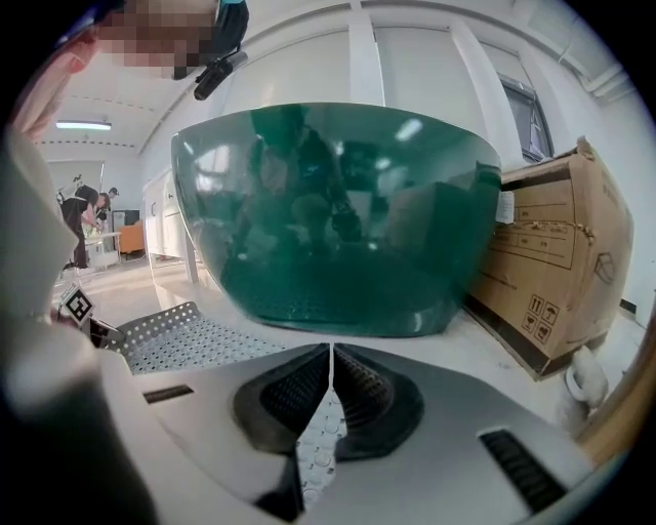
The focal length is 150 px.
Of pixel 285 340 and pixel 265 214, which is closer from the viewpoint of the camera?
pixel 265 214

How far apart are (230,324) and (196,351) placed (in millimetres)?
140

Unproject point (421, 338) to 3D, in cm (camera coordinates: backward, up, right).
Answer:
(-37.5, -20.3, 25.6)

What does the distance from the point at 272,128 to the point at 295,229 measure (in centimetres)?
20.7

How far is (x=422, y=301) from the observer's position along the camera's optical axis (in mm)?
334

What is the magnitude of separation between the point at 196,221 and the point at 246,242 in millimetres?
198

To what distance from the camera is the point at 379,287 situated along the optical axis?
1.076 ft

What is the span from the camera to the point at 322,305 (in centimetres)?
37.0

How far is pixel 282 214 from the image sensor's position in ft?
0.978

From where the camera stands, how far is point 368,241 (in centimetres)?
29.0

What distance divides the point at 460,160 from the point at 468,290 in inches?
12.94

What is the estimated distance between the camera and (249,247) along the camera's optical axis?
0.341 metres

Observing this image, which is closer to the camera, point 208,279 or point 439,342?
point 439,342

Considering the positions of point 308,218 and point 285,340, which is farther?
point 285,340

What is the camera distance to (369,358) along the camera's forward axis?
0.267 ft

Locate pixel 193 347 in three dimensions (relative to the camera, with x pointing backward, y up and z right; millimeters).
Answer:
(-295, -208, -351)

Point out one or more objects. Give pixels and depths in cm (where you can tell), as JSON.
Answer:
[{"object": "dark green tub", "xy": [328, 226], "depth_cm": 29.2}, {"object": "mat", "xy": [319, 442]}]

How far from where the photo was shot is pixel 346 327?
1.273 ft
